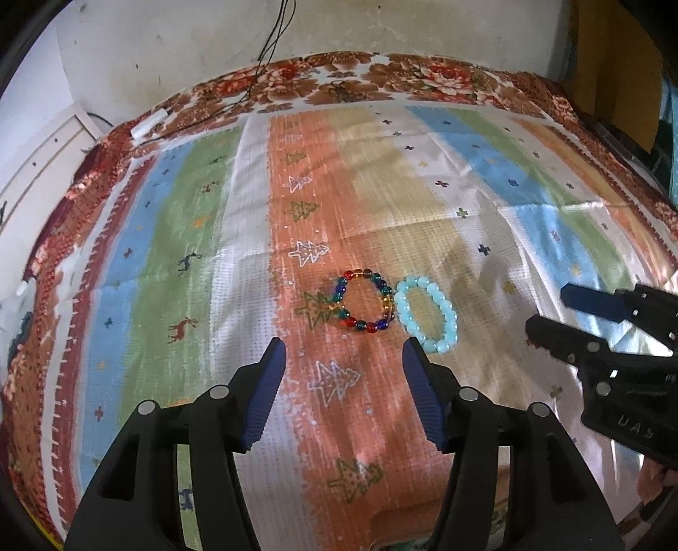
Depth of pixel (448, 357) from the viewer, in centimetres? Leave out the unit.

20.1

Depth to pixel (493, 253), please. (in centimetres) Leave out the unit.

25.6

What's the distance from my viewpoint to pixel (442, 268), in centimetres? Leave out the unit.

25.1

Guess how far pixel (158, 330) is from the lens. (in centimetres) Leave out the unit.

21.8

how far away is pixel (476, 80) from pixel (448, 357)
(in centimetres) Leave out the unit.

90.2

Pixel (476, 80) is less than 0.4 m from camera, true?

no

